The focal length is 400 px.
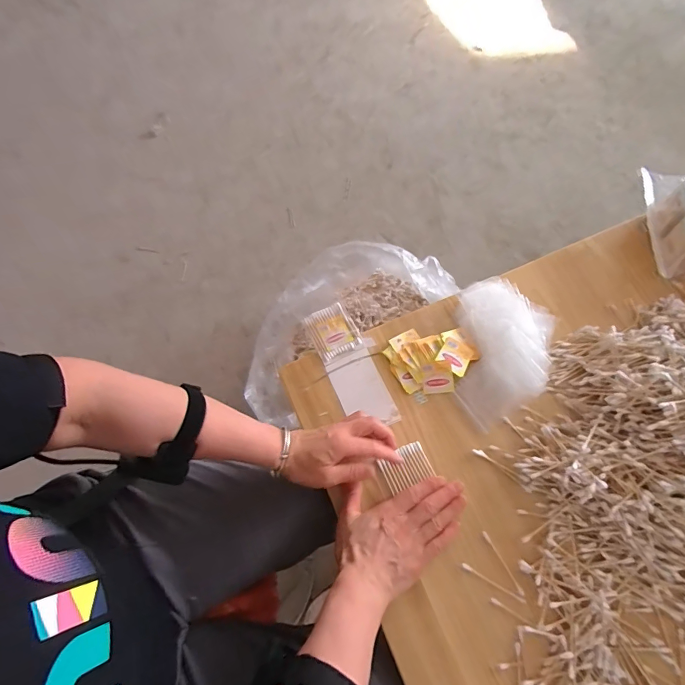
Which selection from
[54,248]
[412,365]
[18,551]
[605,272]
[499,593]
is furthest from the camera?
[54,248]

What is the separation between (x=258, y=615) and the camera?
0.477 meters

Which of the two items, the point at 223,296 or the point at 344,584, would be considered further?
the point at 223,296

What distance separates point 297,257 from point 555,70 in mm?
1216

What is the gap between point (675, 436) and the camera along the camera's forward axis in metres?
0.421

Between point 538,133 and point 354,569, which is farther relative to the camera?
point 538,133

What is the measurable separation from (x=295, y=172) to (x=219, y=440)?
114.1cm

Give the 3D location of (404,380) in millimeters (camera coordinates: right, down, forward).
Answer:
(78, 48, 518)

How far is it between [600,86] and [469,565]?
1712mm

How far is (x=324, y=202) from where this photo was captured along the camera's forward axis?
4.143ft

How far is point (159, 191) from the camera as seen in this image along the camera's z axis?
4.437 feet

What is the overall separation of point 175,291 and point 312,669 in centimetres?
103.0

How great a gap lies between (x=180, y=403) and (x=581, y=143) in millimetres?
1500

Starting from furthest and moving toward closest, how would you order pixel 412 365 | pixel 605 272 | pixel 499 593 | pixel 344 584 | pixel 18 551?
pixel 605 272 → pixel 412 365 → pixel 499 593 → pixel 344 584 → pixel 18 551

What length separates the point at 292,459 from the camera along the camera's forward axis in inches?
16.98

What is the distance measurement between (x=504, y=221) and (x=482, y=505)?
0.981m

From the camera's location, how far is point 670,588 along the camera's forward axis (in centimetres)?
42.1

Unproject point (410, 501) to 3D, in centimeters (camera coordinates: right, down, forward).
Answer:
(7.5, 17.6, 45.4)

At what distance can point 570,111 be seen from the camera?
139.6 centimetres

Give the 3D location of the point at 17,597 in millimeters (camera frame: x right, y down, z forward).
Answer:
(-175, 137, 217)

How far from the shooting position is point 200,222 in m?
1.296

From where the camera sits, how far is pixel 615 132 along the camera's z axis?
1.348 meters

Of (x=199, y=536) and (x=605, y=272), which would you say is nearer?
(x=199, y=536)
